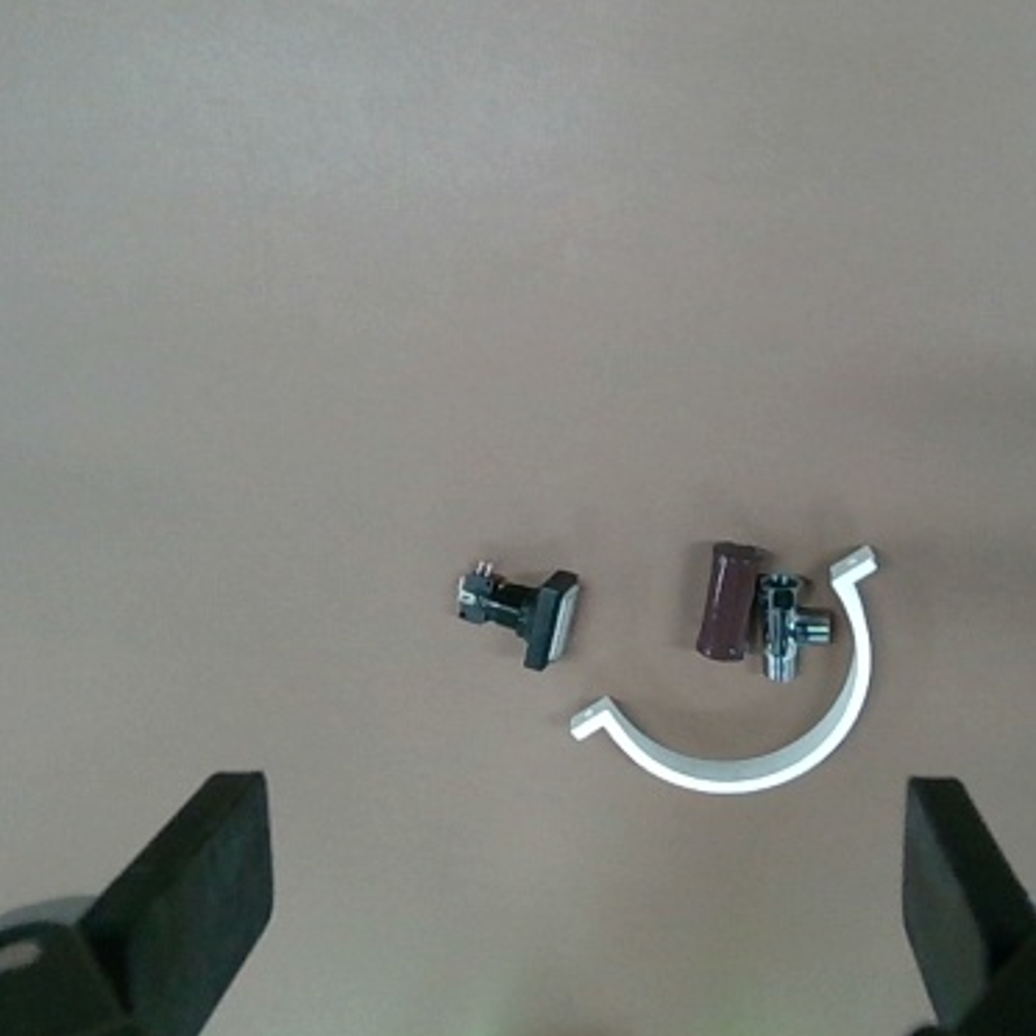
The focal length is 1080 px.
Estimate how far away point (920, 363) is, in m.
0.587
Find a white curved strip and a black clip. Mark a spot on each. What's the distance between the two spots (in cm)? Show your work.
White curved strip: pixel (803, 756), depth ≈ 61.4 cm
Black clip: pixel (524, 605), depth ≈ 60.7 cm
Offset in the image plane ≈ 18.0 cm
Depth offset = 61.4 - 60.7 = 0.7 cm
Straight-line distance = √(offset in the image plane² + depth offset²) = √(18.0² + 0.7²) = 18.0 cm
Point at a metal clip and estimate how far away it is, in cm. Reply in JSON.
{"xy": [783, 630], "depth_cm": 60.1}
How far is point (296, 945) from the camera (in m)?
0.677
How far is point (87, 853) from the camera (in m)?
0.672
